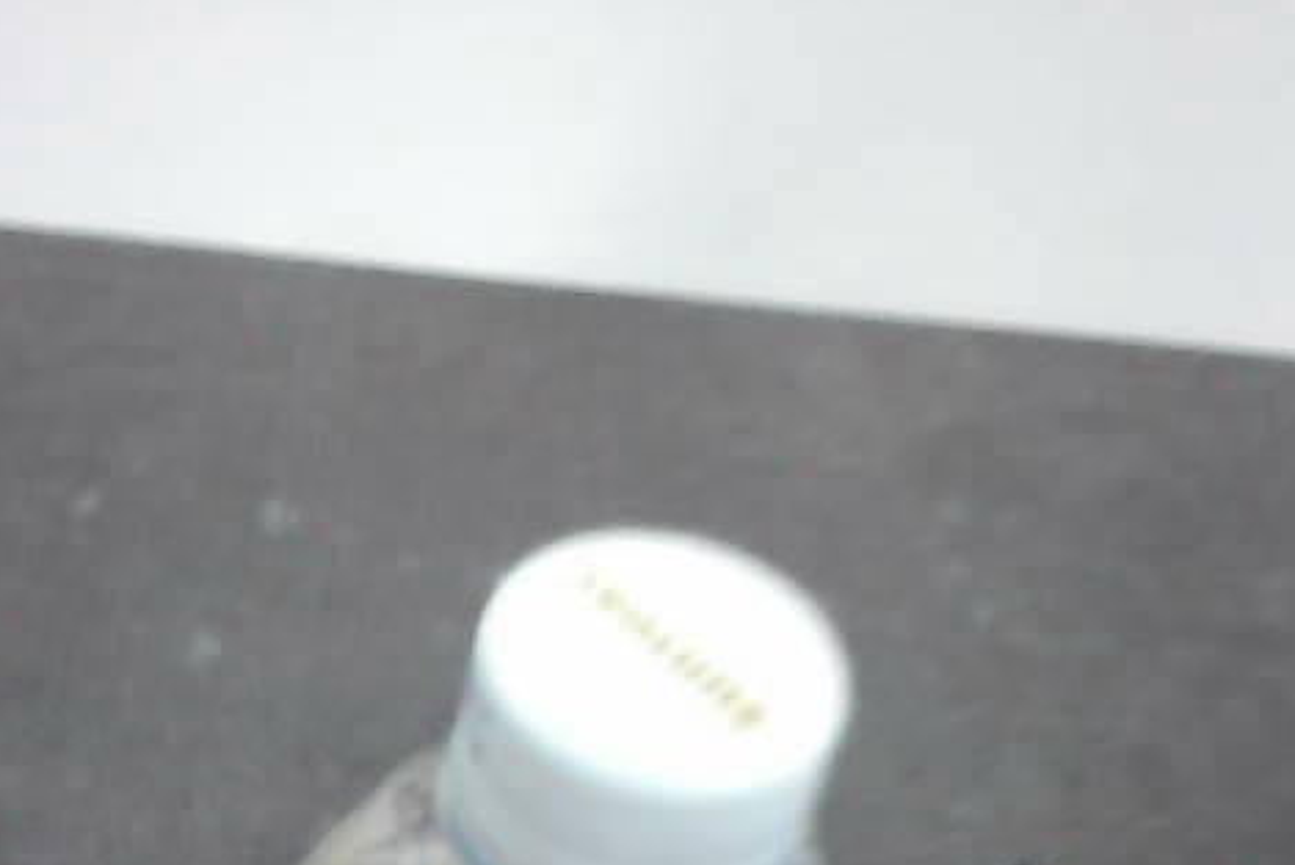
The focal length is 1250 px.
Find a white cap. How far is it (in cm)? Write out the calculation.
Location: (658, 686)
Opposite edges: (470, 677), (818, 794)
Size in pixels = sqrt((818 - 470)**2 + (794 - 677)**2) = 367 px
True size ~ 2.9 cm
Distance = focal length * true size / size in pixels = 1250 * 2.9 / 367 = 9.9 cm
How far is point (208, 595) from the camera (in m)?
0.42
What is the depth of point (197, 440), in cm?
48.3
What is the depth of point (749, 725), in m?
0.10
